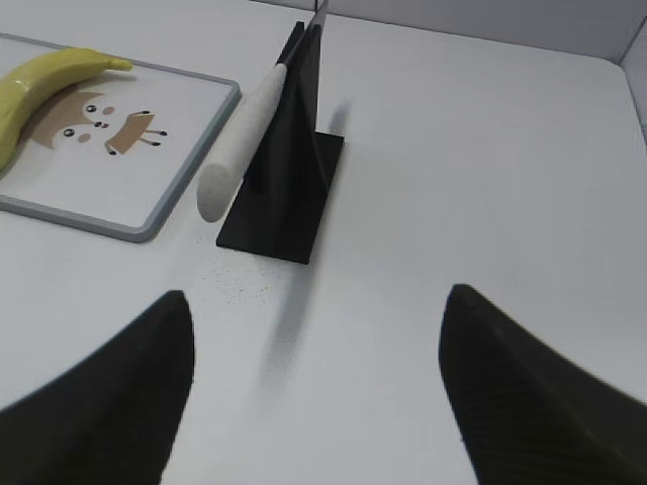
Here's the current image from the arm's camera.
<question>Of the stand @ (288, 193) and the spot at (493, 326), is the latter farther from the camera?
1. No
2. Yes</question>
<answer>1</answer>
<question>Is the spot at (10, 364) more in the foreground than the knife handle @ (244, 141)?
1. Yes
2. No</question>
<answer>2</answer>
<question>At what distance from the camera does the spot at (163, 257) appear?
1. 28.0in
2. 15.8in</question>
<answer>2</answer>
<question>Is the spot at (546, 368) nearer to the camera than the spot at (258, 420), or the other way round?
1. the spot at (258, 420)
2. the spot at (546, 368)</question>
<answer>2</answer>
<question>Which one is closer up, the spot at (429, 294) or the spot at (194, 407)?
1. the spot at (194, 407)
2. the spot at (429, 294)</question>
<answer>1</answer>
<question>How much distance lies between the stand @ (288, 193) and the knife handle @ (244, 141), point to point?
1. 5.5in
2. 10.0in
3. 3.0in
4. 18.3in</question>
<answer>1</answer>
